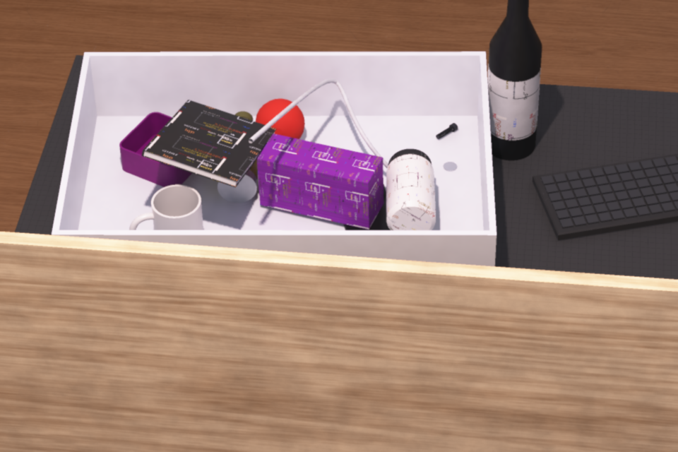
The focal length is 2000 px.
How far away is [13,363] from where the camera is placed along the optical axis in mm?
2585

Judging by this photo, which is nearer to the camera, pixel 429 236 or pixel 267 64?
pixel 429 236

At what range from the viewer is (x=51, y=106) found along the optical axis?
4332 mm

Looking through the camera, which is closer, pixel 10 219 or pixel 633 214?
pixel 633 214

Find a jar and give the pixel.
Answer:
(410, 191)

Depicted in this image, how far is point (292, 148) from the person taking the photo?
285.8 cm

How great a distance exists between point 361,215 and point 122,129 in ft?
1.422

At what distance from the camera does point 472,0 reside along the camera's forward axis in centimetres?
459.3

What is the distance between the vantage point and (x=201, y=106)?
293.0 cm

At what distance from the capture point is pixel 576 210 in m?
2.871

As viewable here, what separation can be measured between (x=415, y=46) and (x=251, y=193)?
1.638 m

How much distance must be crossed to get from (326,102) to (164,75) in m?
0.249

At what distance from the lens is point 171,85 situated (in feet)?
9.912

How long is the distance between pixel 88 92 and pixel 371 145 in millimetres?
433

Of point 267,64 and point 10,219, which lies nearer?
point 267,64

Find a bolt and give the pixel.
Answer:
[447,131]

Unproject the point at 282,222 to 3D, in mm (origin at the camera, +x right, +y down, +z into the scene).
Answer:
(-81, -6, 2882)

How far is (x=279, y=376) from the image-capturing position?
100.06 inches

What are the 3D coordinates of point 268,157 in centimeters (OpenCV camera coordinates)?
(-10.1, -9.8, 284.5)
